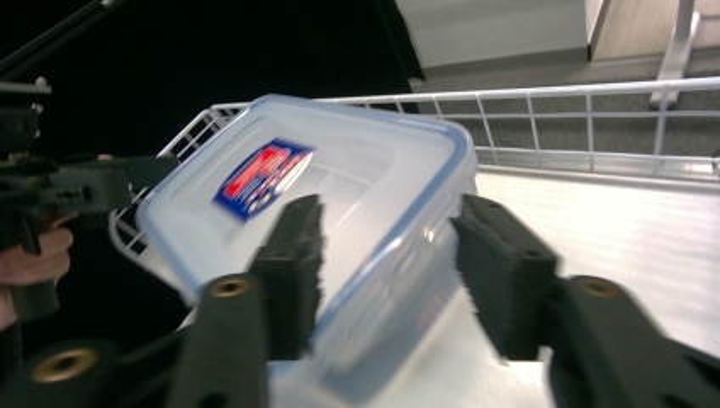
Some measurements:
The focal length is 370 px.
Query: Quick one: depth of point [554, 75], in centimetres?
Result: 140.4
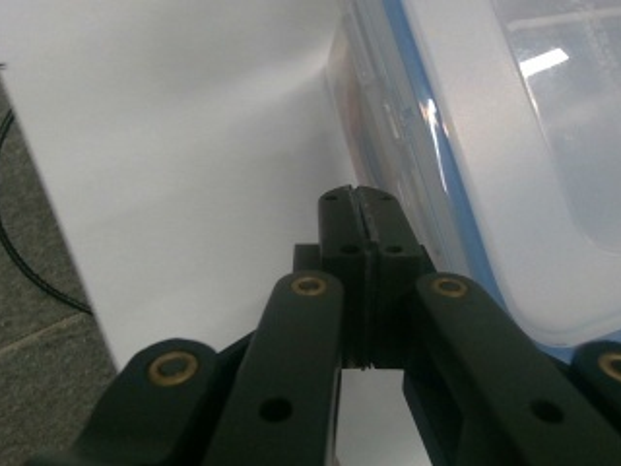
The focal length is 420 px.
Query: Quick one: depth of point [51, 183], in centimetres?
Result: 14.0
